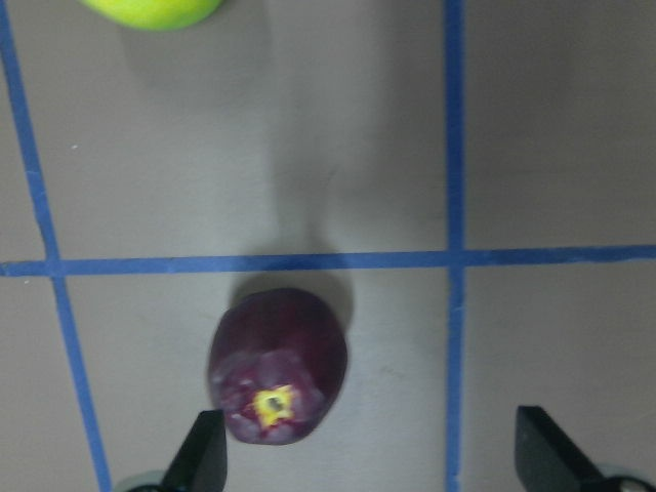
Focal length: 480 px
Taken left-right from the claw, the dark purple apple located at (277,369) is located 1.5 in left.
Ignoring sideways offset, the dark purple apple located at (277,369) is ahead of the fingertips along the gripper's pointing direction by 2.5 in.
